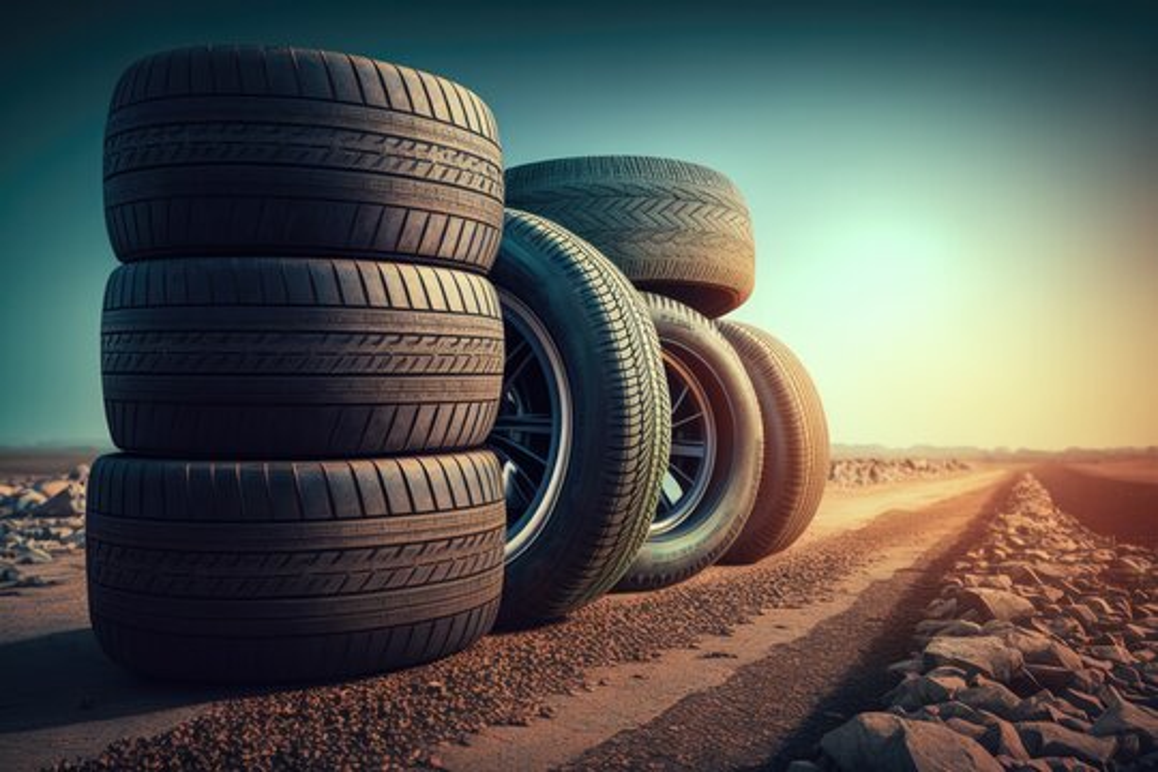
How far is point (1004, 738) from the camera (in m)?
2.05
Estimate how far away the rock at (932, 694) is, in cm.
242.0
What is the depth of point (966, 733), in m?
2.10
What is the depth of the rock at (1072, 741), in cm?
206.6
